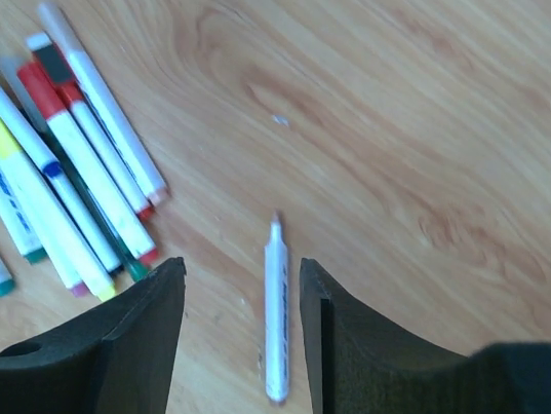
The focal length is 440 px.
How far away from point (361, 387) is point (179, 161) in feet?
0.665

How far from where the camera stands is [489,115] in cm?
25.5

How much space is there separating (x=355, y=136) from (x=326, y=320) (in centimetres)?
17.2

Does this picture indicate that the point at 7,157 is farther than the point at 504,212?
No

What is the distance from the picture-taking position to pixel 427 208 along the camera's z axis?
256 mm

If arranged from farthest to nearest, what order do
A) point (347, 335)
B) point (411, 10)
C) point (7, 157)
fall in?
1. point (411, 10)
2. point (7, 157)
3. point (347, 335)

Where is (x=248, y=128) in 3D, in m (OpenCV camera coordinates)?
(-0.015, -0.044, 0.249)

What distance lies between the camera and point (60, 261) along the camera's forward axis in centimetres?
23.8

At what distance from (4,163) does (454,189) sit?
0.249 meters

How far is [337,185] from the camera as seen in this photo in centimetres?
25.3

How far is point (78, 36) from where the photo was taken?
241 mm

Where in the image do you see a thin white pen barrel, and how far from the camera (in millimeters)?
(276, 311), 248 millimeters

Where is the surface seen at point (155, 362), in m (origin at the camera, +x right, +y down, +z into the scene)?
(-0.030, 0.039, 0.108)

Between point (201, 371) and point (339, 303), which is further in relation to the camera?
point (201, 371)

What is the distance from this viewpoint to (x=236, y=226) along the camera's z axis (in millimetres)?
252

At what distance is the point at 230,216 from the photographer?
0.251 m

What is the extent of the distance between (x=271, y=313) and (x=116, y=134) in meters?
0.131

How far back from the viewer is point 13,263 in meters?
0.247
